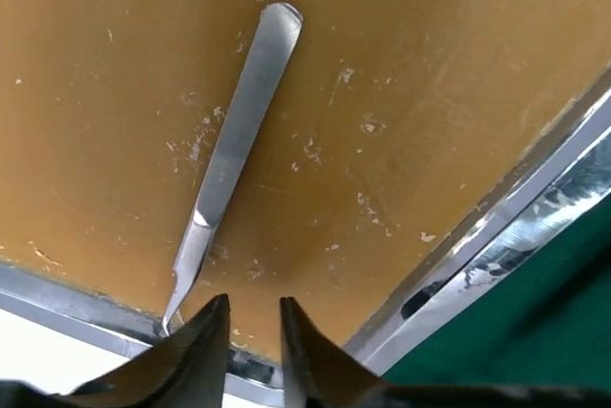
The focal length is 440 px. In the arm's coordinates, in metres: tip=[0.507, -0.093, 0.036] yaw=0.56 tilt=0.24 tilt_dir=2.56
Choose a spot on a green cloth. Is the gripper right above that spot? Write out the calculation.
Green cloth: pixel (553, 325)
Where the gripper would land: (260, 285)
Error right in the image ≈ 0.100 m
Error up in the image ≈ -0.002 m
Image right, in the arm's axes = (cos(yaw), sin(yaw)) = (cos(0.56), sin(0.56)) = (0.847, 0.531)
Image up, in the arm's axes = (-sin(yaw), cos(yaw)) = (-0.531, 0.847)
Move = error right × image right + error up × image up = 0.100 × (0.847, 0.531) + (-0.002) × (-0.531, 0.847) = (0.086, 0.051) m
New position = tip + move = (0.507, -0.093) + (0.086, 0.051) = (0.593, -0.042) m
Length of the move = √(0.086² + 0.051²) = 0.100 m
Lined up (within 0.02 m)? 0.100 ≥ 0.02, so no
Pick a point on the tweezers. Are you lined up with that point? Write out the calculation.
Tweezers: pixel (281, 20)
Where the gripper would land: (260, 285)
Error right in the image ≈ 0.007 m
Error up in the image ≈ 0.085 m
Image right, in the arm's axes = (cos(yaw), sin(yaw)) = (cos(0.56), sin(0.56)) = (0.847, 0.531)
Image up, in the arm's axes = (-sin(yaw), cos(yaw)) = (-0.531, 0.847)
Move = error right × image right + error up × image up = 0.007 × (0.847, 0.531) + 0.085 × (-0.531, 0.847) = (-0.039, 0.076) m
New position = tip + move = (0.507, -0.093) + (-0.039, 0.076) = (0.468, -0.017) m
Length of the move = √((-0.039)² + 0.076²) = 0.085 m
Lined up (within 0.02 m)? 0.085 ≥ 0.02, so no
